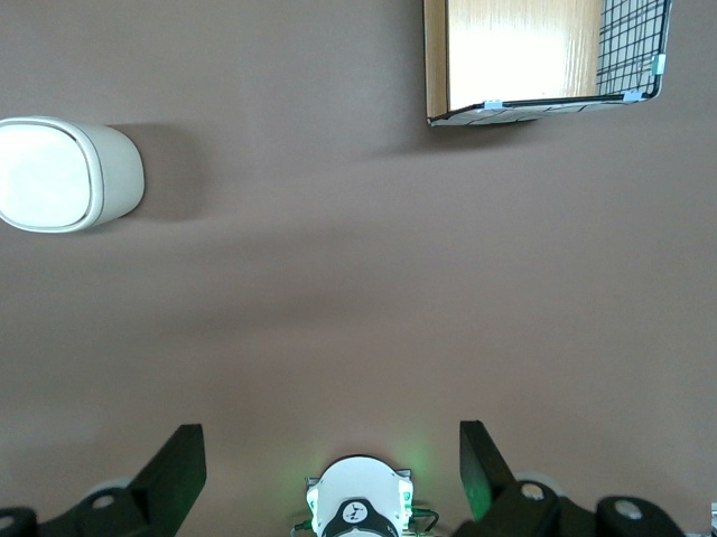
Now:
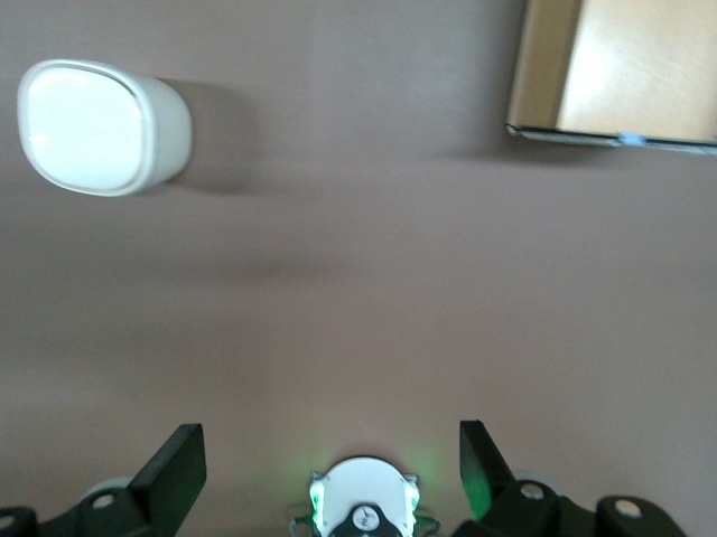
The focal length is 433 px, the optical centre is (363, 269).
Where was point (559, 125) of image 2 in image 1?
[451, 107]
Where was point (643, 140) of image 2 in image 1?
[508, 104]
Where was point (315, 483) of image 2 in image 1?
[311, 489]
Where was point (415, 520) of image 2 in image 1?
[410, 513]
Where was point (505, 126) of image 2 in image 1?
[426, 119]
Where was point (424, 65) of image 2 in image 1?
[341, 76]
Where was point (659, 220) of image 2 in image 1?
[592, 185]
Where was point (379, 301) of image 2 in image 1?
[340, 301]
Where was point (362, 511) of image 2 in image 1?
[351, 506]
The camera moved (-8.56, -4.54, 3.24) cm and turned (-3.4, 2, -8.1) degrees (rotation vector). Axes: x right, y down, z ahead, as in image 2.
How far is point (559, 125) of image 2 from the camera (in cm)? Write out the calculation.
In image 1: (451, 107)
Lens distortion: small
With the camera's turn undone = (451, 107) rotated by (3.4, -2, 8.1) degrees = (461, 92)
Shift in x = 461 - 559 = -98 px
Pixels from centre = 461 - 363 = 98 px
Depth = (focal length · move right - pixels from centre · move ahead) / shift = (433 · (-8.56) - 98 · 3.24) / (-98) = (-3706.48 - 317.52) / (-98) = -4024 / (-98) = 41.1 cm
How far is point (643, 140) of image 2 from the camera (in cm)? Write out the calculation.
In image 1: (508, 104)
Lens distortion: small
With the camera's turn undone = (508, 104) rotated by (3.4, -2, 8.1) degrees = (518, 98)
Shift in x = 518 - 643 = -125 px
Pixels from centre = 518 - 363 = 155 px
Depth = (focal length · move right - pixels from centre · move ahead) / shift = (433 · (-8.56) - 155 · 3.24) / (-125) = (-3706.48 - 502.2) / (-125) = -4208.68 / (-125) = 33.7 cm
